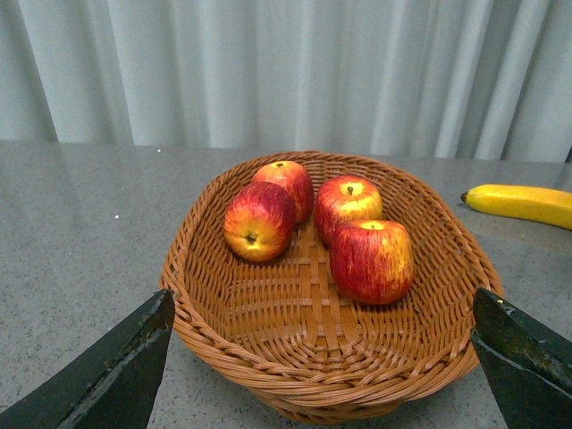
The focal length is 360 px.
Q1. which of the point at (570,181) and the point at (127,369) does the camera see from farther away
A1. point at (570,181)

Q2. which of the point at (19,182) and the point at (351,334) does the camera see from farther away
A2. point at (19,182)

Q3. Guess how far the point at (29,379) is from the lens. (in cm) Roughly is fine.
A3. 24

